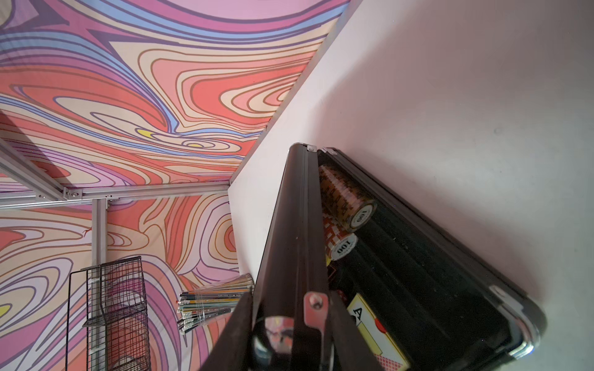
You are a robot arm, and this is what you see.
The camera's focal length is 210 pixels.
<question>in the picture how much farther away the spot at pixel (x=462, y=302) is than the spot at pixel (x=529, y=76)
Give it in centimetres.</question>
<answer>2.3</answer>
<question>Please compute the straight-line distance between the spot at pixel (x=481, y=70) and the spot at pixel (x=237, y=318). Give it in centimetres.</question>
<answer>21.1</answer>
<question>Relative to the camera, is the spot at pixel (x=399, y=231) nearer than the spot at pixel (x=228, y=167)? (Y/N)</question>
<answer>Y.</answer>
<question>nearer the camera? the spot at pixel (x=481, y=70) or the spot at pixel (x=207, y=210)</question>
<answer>spot at pixel (x=481, y=70)</answer>
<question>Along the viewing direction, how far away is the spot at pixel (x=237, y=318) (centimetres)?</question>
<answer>7.5</answer>
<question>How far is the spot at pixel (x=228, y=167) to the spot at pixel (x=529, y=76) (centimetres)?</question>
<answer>66.4</answer>
